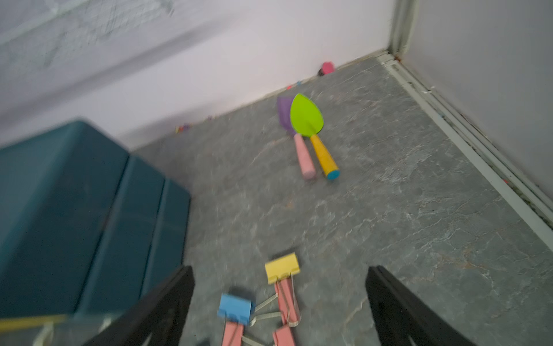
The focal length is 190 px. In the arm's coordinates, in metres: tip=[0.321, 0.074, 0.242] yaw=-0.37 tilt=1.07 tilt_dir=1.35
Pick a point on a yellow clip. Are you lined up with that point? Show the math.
Yellow clip: at (281, 268)
Spot straight below the gripper: (320, 299)
Offset right in the image ≈ -0.052 m
Offset up in the image ≈ 0.035 m
Image right, in the arm's axes = (cos(yaw), sin(yaw)) = (cos(-0.37), sin(-0.37)) = (0.932, -0.362)
Image up, in the arm's axes = (-sin(yaw), cos(yaw)) = (0.362, 0.932)
Move = offset right × image right + offset up × image up = -0.052 × (0.932, -0.362) + 0.035 × (0.362, 0.932) = (-0.036, 0.051) m
Goal = tip + move = (0.321, 0.074) + (-0.036, 0.051) = (0.285, 0.125) m
Length of the move = √((-0.036)² + 0.051²) = 0.062 m
Lined up (within 0.02 m)? 0.062 ≥ 0.02, so no
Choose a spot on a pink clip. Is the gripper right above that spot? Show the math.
Pink clip: at (233, 334)
Spot straight below the gripper: (320, 299)
Offset right in the image ≈ -0.123 m
Offset up in the image ≈ -0.040 m
Image right, in the arm's axes = (cos(yaw), sin(yaw)) = (cos(-0.37), sin(-0.37)) = (0.932, -0.362)
Image up, in the arm's axes = (-sin(yaw), cos(yaw)) = (0.362, 0.932)
Move = offset right × image right + offset up × image up = -0.123 × (0.932, -0.362) + (-0.040) × (0.362, 0.932) = (-0.129, 0.007) m
Goal = tip + move = (0.321, 0.074) + (-0.129, 0.007) = (0.192, 0.081) m
Length of the move = √((-0.129)² + 0.007²) = 0.129 m
Lined up (within 0.02 m)? 0.129 ≥ 0.02, so no
